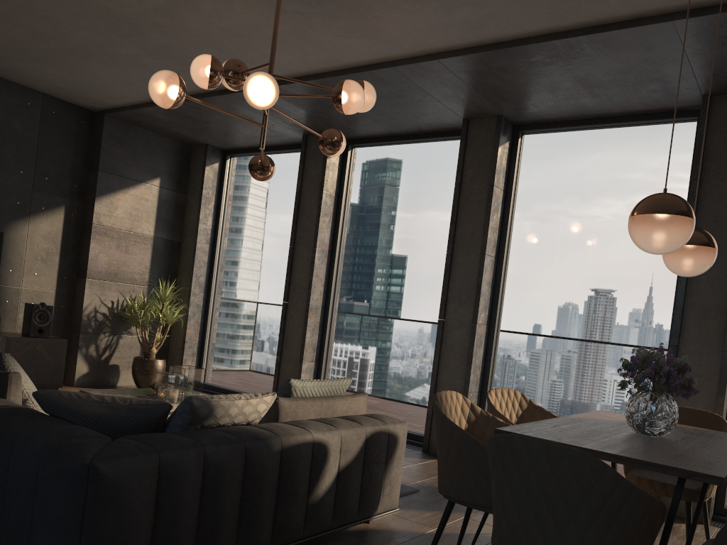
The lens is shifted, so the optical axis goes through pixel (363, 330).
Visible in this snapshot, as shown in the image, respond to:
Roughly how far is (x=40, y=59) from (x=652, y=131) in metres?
5.23

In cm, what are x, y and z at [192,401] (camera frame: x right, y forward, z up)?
(-68, 251, -29)

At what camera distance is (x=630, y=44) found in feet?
12.7

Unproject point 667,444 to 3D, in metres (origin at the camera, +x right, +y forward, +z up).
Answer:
(1.22, 2.52, -0.46)

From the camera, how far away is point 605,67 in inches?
167

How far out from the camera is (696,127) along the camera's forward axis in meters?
4.77

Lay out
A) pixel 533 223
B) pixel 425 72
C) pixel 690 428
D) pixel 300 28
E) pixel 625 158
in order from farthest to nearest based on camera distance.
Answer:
1. pixel 533 223
2. pixel 625 158
3. pixel 425 72
4. pixel 300 28
5. pixel 690 428

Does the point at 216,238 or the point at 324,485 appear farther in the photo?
the point at 216,238

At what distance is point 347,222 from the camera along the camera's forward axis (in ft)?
21.9

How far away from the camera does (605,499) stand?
5.81 feet

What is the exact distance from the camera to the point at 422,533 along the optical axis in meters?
3.43

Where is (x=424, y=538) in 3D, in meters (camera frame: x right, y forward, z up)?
(0.33, 3.35, -1.11)

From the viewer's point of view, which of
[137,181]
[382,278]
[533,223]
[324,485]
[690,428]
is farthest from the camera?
[137,181]

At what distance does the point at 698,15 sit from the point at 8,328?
651 centimetres

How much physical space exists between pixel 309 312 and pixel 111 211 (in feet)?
8.51

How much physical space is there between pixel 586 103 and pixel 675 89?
2.17ft

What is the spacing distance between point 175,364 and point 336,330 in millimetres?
2376

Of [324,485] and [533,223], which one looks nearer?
[324,485]

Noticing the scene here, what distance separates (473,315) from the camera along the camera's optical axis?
214 inches

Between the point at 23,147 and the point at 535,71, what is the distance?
5.08 metres

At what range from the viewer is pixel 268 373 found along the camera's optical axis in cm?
721

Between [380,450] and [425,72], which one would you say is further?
[425,72]

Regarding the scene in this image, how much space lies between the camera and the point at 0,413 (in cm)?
244
